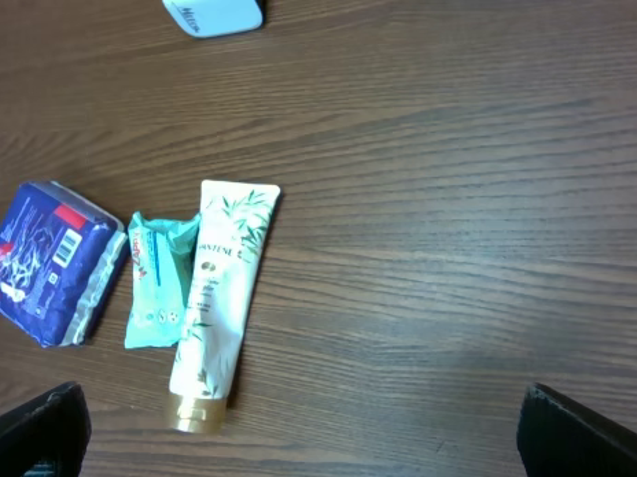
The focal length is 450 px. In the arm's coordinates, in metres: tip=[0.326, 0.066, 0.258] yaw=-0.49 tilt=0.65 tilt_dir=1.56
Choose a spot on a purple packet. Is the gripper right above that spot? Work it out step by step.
Purple packet: pixel (55, 254)
Going straight down, the gripper lands at: (414, 334)
Offset right in the picture ~ -0.315 m
Offset up in the picture ~ 0.066 m
Picture right, in the arm's axes = (cos(yaw), sin(yaw)) = (cos(-0.49), sin(-0.49)) = (0.882, -0.471)
Picture up, in the arm's axes = (-sin(yaw), cos(yaw)) = (0.471, 0.882)
Move = offset right * picture right + offset up * picture up = -0.315 * (0.882, -0.471) + 0.066 * (0.471, 0.882) = (-0.247, 0.207) m
New position = tip + move = (0.326, 0.066) + (-0.247, 0.207) = (0.079, 0.273) m
Distance to move = sqrt((-0.247)**2 + 0.207**2) = 0.322 m
Lined up (within 0.02 m)? 0.322 >= 0.02, so no
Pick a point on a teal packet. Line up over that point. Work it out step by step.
Teal packet: pixel (162, 237)
Going straight down, the gripper lands at: (414, 334)
Offset right in the picture ~ -0.211 m
Offset up in the picture ~ 0.080 m
Picture right, in the arm's axes = (cos(yaw), sin(yaw)) = (cos(-0.49), sin(-0.49)) = (0.882, -0.471)
Picture up, in the arm's axes = (-sin(yaw), cos(yaw)) = (0.471, 0.882)
Move = offset right * picture right + offset up * picture up = -0.211 * (0.882, -0.471) + 0.080 * (0.471, 0.882) = (-0.148, 0.170) m
New position = tip + move = (0.326, 0.066) + (-0.148, 0.170) = (0.178, 0.236) m
Distance to move = sqrt((-0.148)**2 + 0.170**2) = 0.225 m
Lined up before the move (within 0.02 m)? 0.225 >= 0.02, so no
